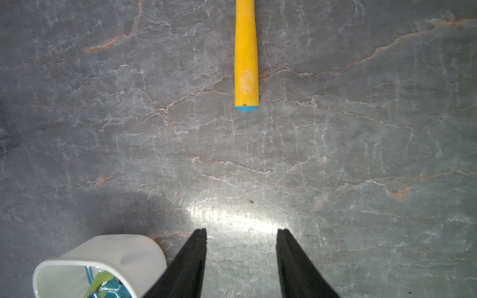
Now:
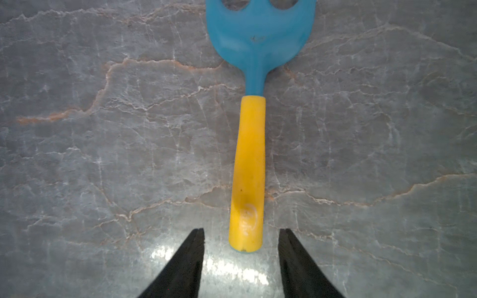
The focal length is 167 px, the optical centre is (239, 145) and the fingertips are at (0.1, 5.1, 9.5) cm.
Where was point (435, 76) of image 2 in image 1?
out of view
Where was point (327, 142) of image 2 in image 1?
[305, 25]
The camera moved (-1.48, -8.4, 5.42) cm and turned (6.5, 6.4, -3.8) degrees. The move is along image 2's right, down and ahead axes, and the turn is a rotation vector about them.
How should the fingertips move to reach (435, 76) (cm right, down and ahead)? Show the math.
In image 1: out of view, so can't triangulate
Estimated depth: about 11.8 cm
Right of the camera: about 13.9 cm
Down from the camera: about -4.5 cm
Offset = (right, down, depth) - fingertips = (13.9, -4.5, 11.8) - (0.1, 5.1, 9.5) = (13.8, -9.6, 2.3) cm
Between the fingers? no
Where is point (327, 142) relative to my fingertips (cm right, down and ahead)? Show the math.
In image 1: (305, 25)
Lens distortion: small, but non-square pixels can throw off triangulation
Estimated depth: about 12.8 cm
Right of the camera = (x - centre x) * depth / focal length = (327 - 239) * 12.8 / 167 = 6.7 cm
Down from the camera = (y - centre y) * depth / focal length = (142 - 145) * 12.8 / 167 = -0.2 cm
Offset = (right, down, depth) - fingertips = (6.7, -0.2, 12.8) - (0.1, 5.1, 9.5) = (6.6, -5.3, 3.3) cm
Between the fingers? no
